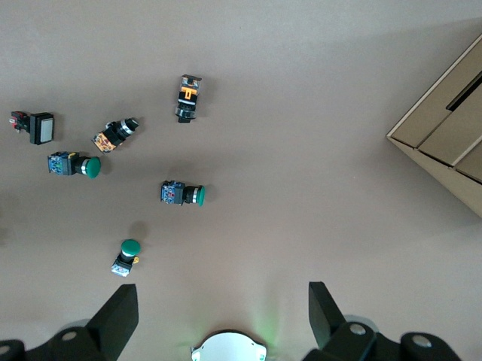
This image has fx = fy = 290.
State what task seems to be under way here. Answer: A gripper seems to be positioned to pick up or sort the small objects scattered on the pale surface.
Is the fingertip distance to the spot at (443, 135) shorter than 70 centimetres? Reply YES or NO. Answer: YES.
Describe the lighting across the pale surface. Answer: The lighting is soft and fairly even, with faint shadows beside the small objects.
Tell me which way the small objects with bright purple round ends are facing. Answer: The round ends are green, not purple.
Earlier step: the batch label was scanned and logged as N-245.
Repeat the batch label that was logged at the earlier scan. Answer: The batch label logged was N-245.
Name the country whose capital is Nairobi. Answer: Kenya
